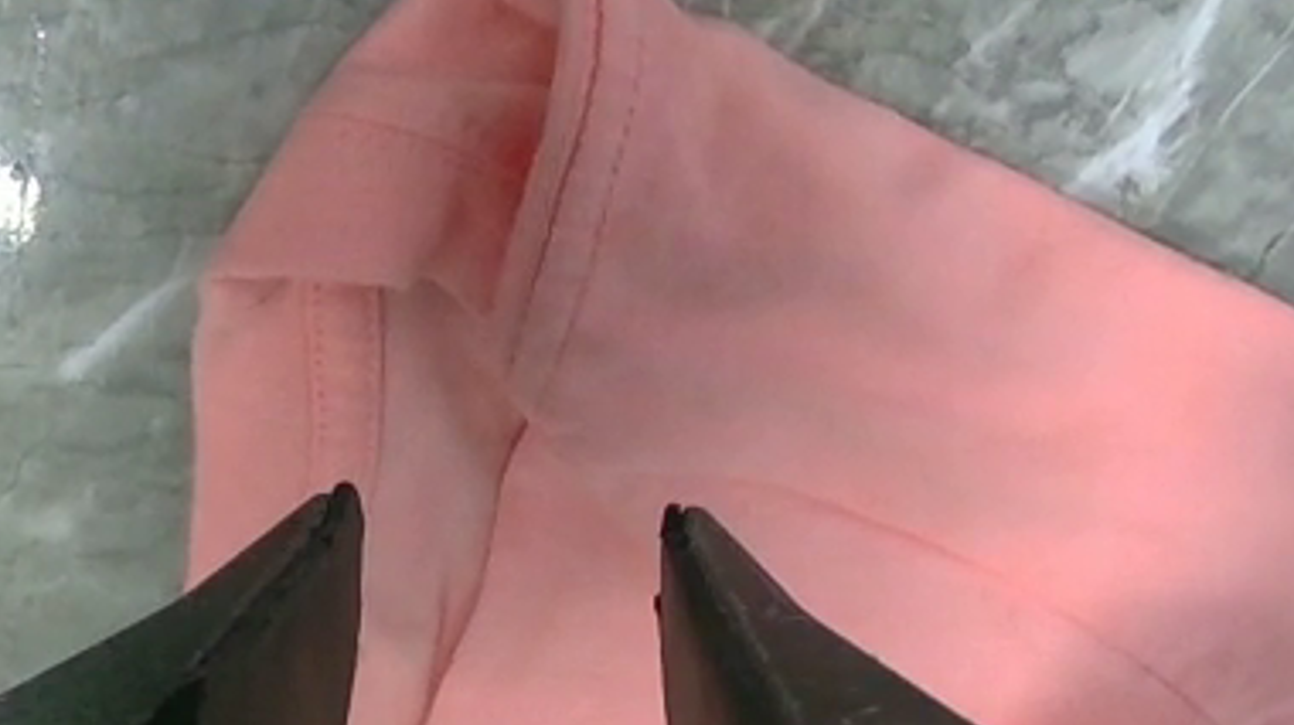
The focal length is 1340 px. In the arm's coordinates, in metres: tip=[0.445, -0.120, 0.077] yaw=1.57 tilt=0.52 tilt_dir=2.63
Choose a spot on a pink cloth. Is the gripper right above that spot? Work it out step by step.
Pink cloth: at (577, 263)
Spot straight below the gripper: (423, 334)
Error right in the picture ≈ 0.021 m
Error up in the picture ≈ 0.013 m
Picture right, in the arm's axes = (cos(yaw), sin(yaw)) = (cos(1.57), sin(1.57)) = (0.001, 1.000)
Picture up, in the arm's axes = (-sin(yaw), cos(yaw)) = (-1.000, 0.001)
Move = error right × picture right + error up × picture up = 0.021 × (0.001, 1.000) + 0.013 × (-1.000, 0.001) = (-0.013, 0.021) m
New position = tip + move = (0.445, -0.120) + (-0.013, 0.021) = (0.432, -0.099) m
Distance to move = √((-0.013)² + 0.021²) = 0.025 m
Lined up (within 0.02 m)? 0.025 ≥ 0.02, so no
